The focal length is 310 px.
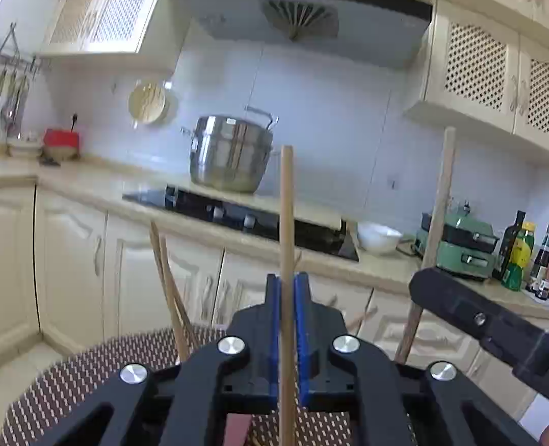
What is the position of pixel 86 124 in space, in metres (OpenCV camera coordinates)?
(-1.053, -0.532, 1.456)

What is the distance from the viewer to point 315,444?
300 millimetres

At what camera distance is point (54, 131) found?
1.29 meters

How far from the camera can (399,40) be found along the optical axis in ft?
2.88

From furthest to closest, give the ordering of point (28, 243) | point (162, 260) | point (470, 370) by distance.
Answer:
1. point (28, 243)
2. point (470, 370)
3. point (162, 260)

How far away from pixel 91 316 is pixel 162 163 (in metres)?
0.78

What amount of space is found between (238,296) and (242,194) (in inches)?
14.15

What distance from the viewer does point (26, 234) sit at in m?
0.91

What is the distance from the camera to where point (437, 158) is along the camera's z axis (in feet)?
3.83

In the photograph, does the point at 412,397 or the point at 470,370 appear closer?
the point at 412,397

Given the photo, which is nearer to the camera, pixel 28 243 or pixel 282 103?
pixel 28 243

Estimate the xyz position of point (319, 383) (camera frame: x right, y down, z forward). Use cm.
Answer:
(1.1, 3.9, 6.9)

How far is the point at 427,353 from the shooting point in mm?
760

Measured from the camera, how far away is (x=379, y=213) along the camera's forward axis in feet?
4.11

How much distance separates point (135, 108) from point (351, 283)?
1.26 m

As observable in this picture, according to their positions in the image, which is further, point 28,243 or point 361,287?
point 28,243

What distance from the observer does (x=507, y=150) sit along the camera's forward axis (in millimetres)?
1046

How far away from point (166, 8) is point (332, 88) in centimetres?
80.4

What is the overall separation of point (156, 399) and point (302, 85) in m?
1.33

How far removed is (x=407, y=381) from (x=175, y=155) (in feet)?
4.76

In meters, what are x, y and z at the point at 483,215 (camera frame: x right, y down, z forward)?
(0.922, -0.021, 1.166)

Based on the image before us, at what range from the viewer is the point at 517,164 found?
3.585 ft

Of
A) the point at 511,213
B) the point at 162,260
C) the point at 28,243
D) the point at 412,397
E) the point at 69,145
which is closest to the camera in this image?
the point at 412,397
